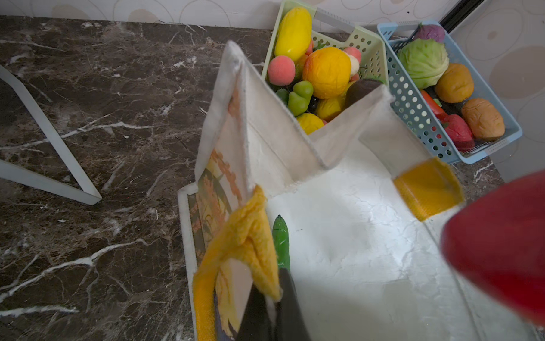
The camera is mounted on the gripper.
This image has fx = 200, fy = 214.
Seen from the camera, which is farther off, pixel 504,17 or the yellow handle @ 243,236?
pixel 504,17

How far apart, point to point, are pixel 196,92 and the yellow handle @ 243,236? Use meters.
0.33 meters

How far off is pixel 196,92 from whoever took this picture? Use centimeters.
35 centimeters

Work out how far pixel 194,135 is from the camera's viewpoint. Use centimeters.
32 centimeters

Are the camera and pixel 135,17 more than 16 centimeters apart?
yes

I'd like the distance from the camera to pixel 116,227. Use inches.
10 inches

